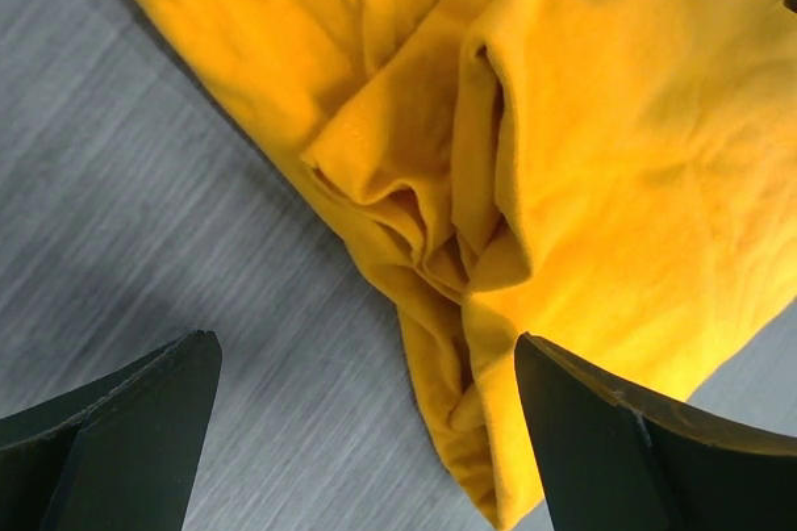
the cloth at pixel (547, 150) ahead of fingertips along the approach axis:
23mm
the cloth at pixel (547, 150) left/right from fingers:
Right 45mm
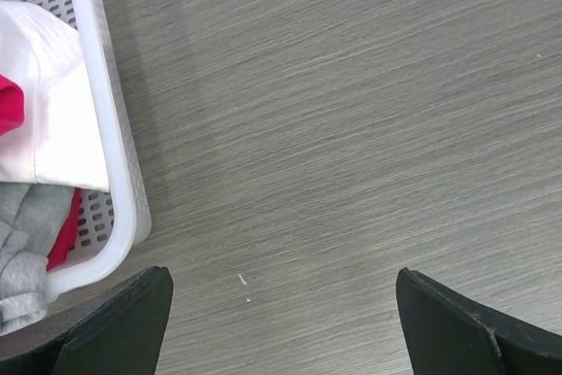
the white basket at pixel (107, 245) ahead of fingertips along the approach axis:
65mm
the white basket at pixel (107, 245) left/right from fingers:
Left 106mm
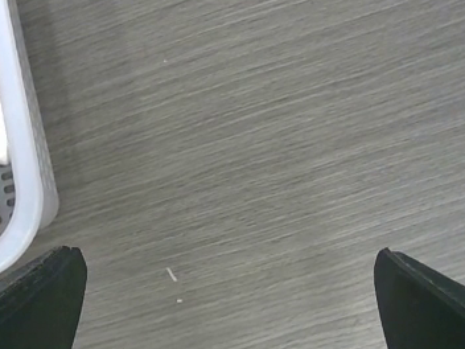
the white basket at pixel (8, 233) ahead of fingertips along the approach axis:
65mm
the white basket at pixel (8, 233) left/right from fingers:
Left 107mm
